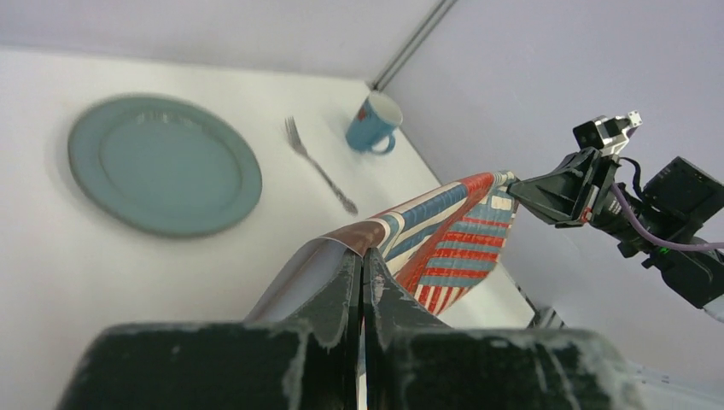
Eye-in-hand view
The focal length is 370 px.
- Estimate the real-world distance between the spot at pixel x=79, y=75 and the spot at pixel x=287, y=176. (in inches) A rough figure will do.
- I'd say 12 inches.
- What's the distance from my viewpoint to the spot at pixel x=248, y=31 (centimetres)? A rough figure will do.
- The camera is 63 centimetres from the spot at pixel x=248, y=31.
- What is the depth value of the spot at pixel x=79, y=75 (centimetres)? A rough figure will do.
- 47 centimetres, roughly.
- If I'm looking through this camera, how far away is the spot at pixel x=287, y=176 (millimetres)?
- Roughly 593 millimetres from the viewpoint.
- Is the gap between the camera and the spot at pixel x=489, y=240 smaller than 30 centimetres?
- Nope
